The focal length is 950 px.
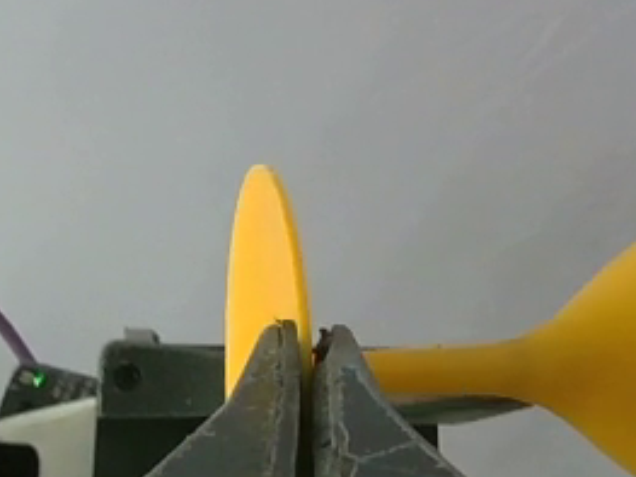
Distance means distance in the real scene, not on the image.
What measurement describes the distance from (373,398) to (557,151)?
532mm

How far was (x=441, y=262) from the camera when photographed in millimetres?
657

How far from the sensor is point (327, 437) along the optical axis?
0.099 m

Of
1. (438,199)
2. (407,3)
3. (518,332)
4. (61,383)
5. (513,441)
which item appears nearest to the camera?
(61,383)

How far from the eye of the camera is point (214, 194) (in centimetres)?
63.8

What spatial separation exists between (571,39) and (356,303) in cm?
23.2

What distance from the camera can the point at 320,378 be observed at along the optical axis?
12.1cm

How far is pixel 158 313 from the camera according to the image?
68.5cm

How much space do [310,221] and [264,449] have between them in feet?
1.811

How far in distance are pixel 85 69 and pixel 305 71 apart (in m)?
0.140

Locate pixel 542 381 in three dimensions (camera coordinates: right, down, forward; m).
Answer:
(0.041, 0.026, 0.172)

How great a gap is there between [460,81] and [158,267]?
0.804ft

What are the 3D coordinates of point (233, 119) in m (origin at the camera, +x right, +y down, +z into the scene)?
(-0.055, -0.077, 0.613)

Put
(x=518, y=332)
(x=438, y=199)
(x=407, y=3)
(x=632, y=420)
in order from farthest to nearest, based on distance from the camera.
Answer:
1. (x=518, y=332)
2. (x=438, y=199)
3. (x=407, y=3)
4. (x=632, y=420)

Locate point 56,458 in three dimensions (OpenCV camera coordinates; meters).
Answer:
(-0.080, 0.068, 0.289)

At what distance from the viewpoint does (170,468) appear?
9.0 cm

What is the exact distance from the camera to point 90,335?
2.283ft

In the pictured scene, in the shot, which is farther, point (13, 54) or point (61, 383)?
point (13, 54)

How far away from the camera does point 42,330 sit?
69.5 centimetres

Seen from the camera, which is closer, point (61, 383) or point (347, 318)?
point (61, 383)

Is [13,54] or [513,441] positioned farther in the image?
[513,441]

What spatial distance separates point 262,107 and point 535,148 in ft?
0.587

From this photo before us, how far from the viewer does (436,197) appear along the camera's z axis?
63.3 centimetres
